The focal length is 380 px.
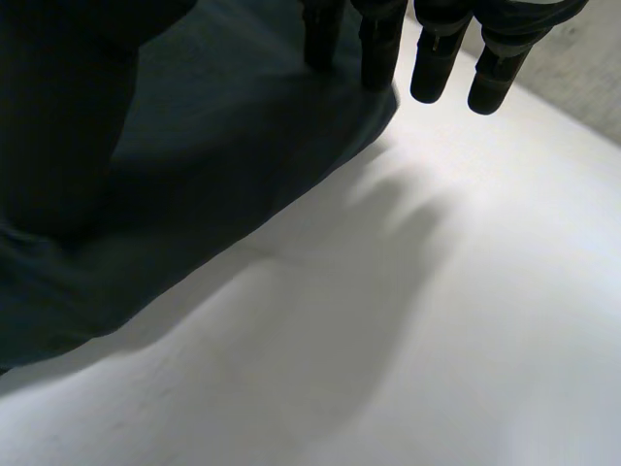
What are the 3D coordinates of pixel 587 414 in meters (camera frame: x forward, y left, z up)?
(0.151, -0.112, -0.073)

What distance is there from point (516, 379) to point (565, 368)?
0.03 metres

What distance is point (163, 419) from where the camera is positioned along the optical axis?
0.10m

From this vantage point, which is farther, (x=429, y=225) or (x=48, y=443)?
(x=429, y=225)

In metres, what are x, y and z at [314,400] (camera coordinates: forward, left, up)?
(0.119, -0.002, -0.053)

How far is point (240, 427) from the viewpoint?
107 millimetres

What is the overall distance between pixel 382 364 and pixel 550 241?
0.17 metres

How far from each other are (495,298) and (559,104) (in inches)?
17.10

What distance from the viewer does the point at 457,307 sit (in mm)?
168

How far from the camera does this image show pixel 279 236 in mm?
163

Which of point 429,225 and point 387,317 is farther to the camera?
point 429,225

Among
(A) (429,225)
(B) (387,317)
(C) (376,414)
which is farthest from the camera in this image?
(A) (429,225)

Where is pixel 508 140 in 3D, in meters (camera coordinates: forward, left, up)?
(0.338, -0.180, 0.080)

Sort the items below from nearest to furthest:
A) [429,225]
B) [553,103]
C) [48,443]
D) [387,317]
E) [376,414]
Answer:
1. [48,443]
2. [376,414]
3. [387,317]
4. [429,225]
5. [553,103]

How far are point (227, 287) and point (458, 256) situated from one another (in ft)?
0.39

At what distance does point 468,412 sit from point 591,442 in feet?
0.17

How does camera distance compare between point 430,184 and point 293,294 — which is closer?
point 293,294

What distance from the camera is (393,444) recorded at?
0.12 metres

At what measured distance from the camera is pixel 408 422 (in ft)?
0.41

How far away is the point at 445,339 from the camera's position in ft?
0.50

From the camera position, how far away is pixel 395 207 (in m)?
0.20

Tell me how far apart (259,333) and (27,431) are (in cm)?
6.5

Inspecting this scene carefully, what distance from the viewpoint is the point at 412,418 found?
0.12 m
